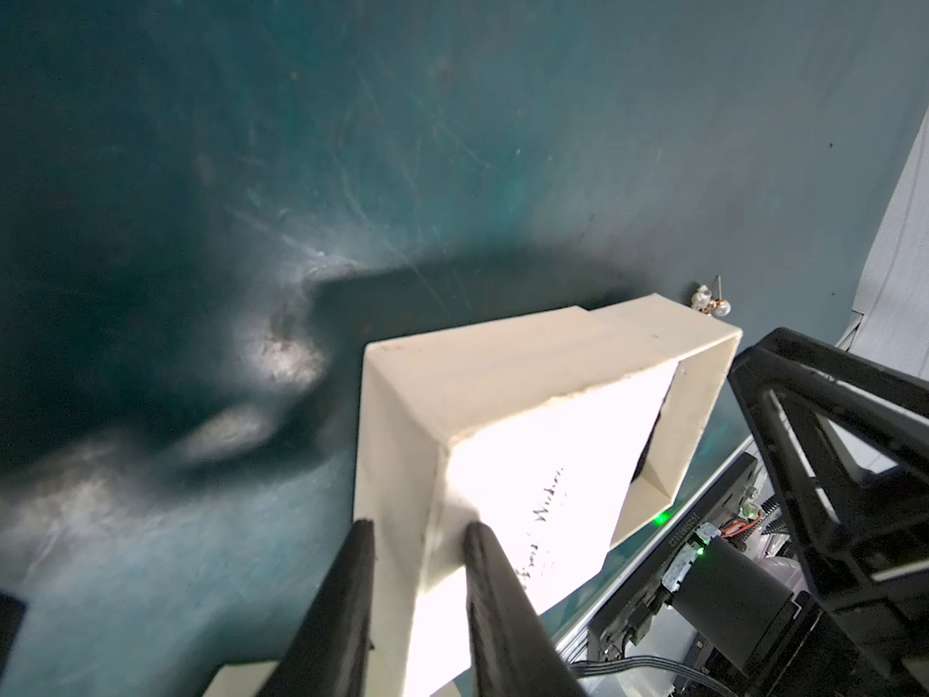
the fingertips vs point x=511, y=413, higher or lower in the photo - lower
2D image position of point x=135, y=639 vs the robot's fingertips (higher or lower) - lower
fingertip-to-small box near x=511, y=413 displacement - right: 2 centimetres, up: 3 centimetres and forward: 0 centimetres
